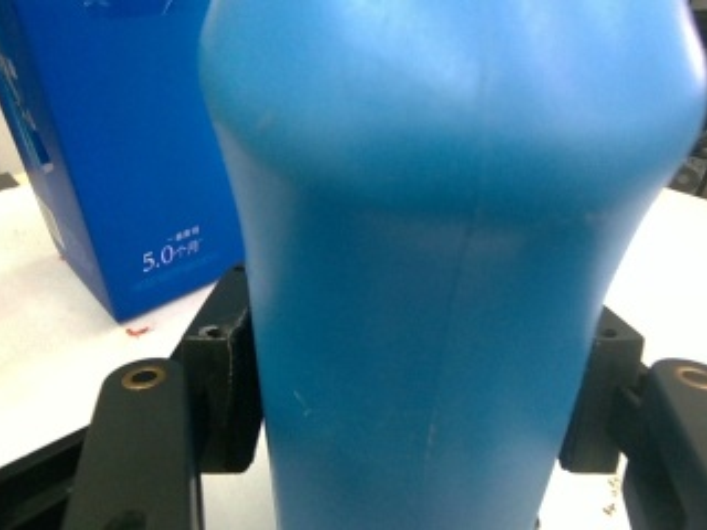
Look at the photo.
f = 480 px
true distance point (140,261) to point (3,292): 9.7 cm
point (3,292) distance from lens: 26.2 cm
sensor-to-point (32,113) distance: 19.8 cm
